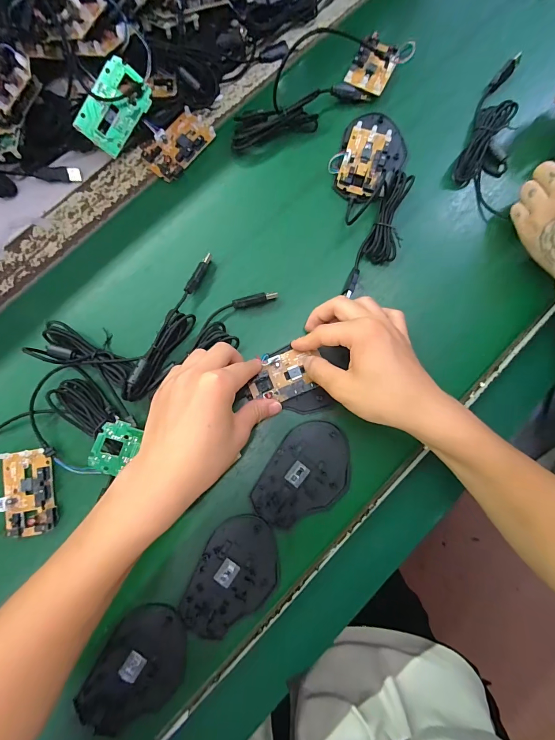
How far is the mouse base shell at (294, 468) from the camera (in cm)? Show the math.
Endpoints: (337, 427), (272, 527)
Real span ≈ 11.6 cm
Apparent span = sqrt((337 - 272)^2 + (527 - 427)^2) = 119 px
Focal length ≈ 340 px
Depth = focal length * real span / apparent span = 340 * 11.6 / 119 = 33.1 cm
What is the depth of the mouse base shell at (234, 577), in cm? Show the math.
Endpoints: (262, 519), (202, 639)
Real span ≈ 12.5 cm
Apparent span = sqrt((262 - 202)^2 + (639 - 519)^2) = 134 px
Depth = focal length * real span / apparent span = 340 * 12.5 / 134 = 31.7 cm
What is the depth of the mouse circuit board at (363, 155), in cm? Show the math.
Endpoints: (376, 124), (351, 198)
Real span ≈ 8.5 cm
Apparent span = sqrt((376 - 351)^2 + (198 - 124)^2) = 78 px
Depth = focal length * real span / apparent span = 340 * 8.5 / 78 = 37.1 cm
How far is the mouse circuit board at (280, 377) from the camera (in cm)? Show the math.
Endpoints: (247, 386), (315, 386)
Real span ≈ 6.7 cm
Apparent span = 315 - 247 = 68 px
Depth = focal length * real span / apparent span = 340 * 6.7 / 68 = 33.5 cm
